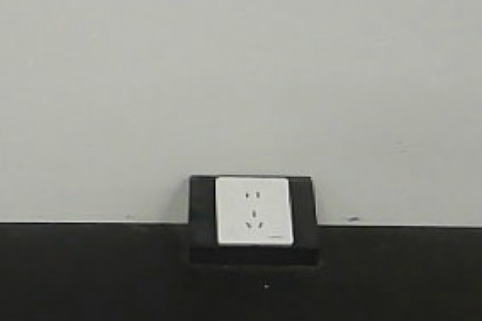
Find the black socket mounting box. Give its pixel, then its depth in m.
(204, 248), 0.941 m
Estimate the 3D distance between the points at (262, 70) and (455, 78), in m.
0.221
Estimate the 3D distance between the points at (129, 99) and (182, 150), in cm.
8.8
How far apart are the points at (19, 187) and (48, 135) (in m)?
0.079
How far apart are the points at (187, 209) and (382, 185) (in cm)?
23.6
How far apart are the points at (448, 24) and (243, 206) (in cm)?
30.4
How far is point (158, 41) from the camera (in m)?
0.936
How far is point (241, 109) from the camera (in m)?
0.966
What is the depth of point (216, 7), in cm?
91.5
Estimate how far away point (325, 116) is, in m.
0.964
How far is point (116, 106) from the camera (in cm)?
96.6
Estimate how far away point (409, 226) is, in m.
1.020
